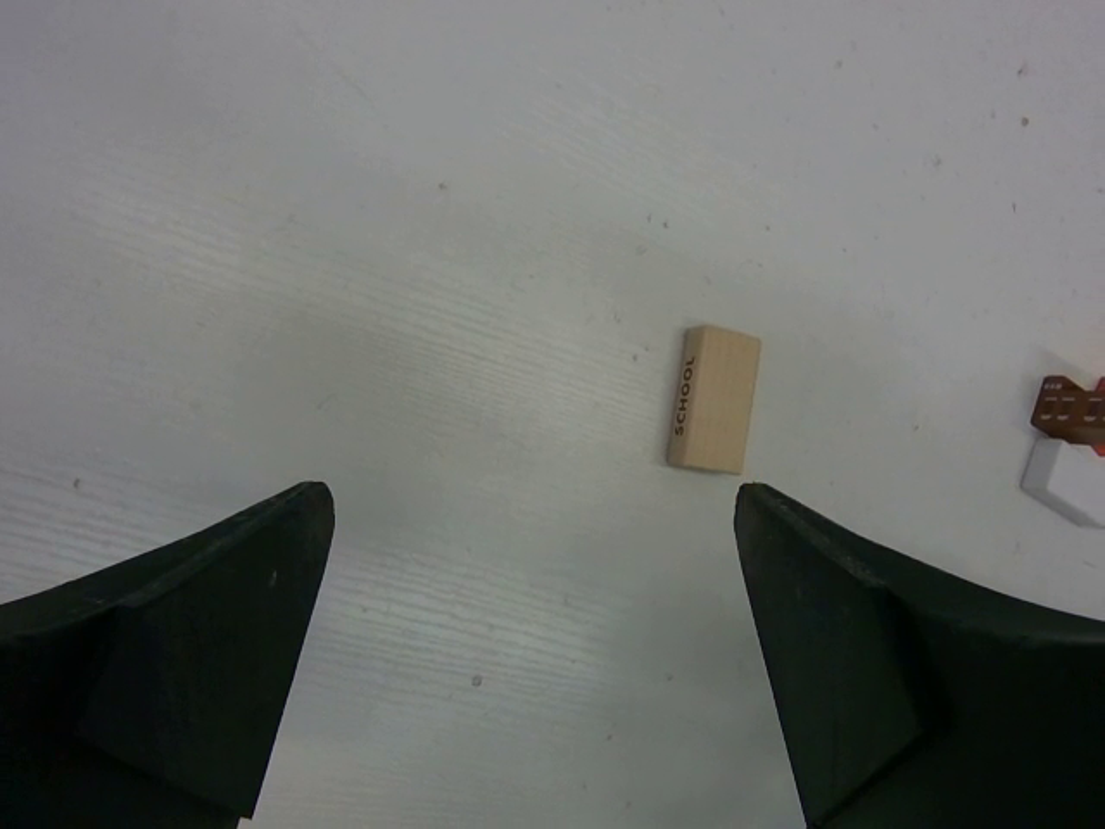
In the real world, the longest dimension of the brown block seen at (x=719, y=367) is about 5.8 cm.
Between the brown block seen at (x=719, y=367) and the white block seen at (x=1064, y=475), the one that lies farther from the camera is the white block.
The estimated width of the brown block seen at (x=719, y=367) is 3.2 cm.
